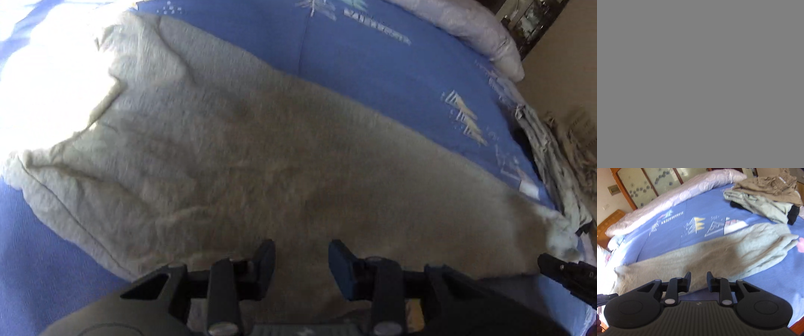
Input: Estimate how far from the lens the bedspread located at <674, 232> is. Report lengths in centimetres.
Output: 41.2 centimetres
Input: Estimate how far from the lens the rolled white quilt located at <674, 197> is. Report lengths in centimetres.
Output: 74.1 centimetres
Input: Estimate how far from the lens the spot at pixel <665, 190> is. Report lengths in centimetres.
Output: 180.7 centimetres
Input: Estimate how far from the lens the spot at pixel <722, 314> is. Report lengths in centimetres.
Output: 4.5 centimetres
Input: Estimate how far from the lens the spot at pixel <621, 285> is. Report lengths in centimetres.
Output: 28.6 centimetres
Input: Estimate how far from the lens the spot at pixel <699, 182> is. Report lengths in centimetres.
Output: 68.8 centimetres
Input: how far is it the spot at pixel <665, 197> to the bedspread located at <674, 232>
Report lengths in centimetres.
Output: 84.2 centimetres
